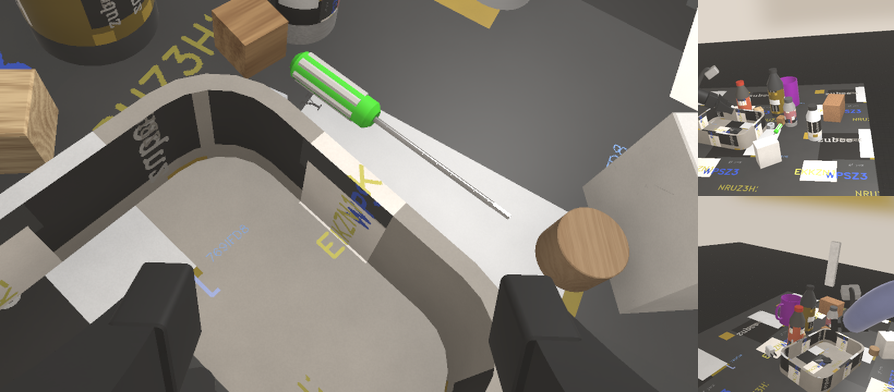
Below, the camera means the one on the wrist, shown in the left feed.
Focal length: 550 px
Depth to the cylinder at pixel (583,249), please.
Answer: 25.0 centimeters
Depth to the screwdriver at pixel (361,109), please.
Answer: 27.4 centimeters
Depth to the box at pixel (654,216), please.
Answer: 24.0 centimeters
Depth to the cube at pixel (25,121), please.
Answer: 22.4 centimeters
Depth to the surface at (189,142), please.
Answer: 24.3 centimeters
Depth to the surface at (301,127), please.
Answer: 21.5 centimeters
